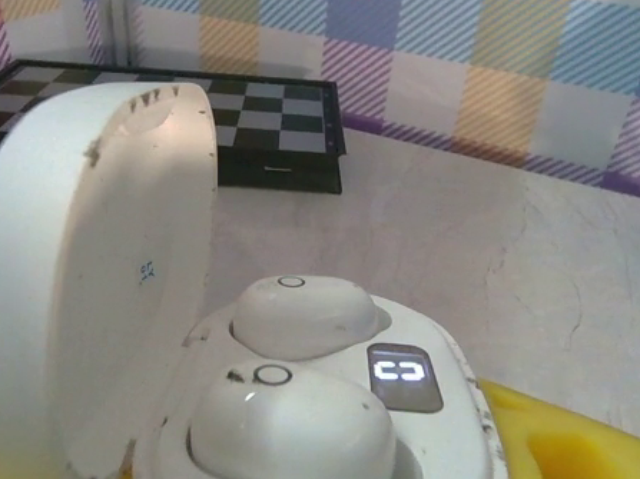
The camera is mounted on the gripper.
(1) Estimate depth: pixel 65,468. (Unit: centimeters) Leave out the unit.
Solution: 4.4
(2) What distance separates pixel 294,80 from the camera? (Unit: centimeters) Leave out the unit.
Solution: 62.2
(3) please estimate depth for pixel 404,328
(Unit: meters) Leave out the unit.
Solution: 0.081
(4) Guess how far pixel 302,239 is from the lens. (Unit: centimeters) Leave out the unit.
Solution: 44.5
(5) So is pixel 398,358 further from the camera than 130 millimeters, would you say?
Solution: No.
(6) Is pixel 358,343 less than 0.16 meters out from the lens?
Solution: Yes.
